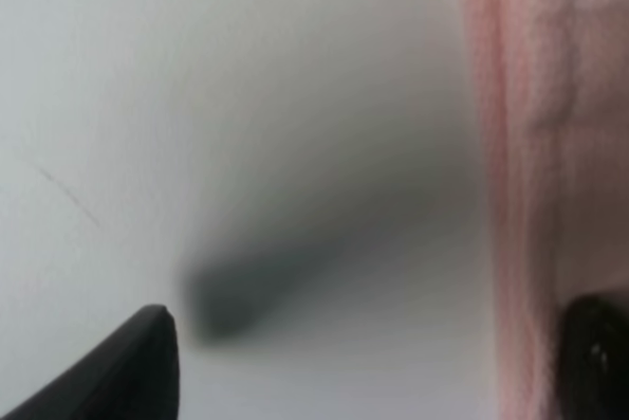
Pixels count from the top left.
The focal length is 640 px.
Q: What lateral offset do the fingertips have to make up to be aligned with the pink towel at 571,124, in metres?
A: 0.032m to the right
Q: Vertically, in the gripper's view, how far is the pink towel at 571,124 from the jaws' center line, in metres?
A: 0.043m up
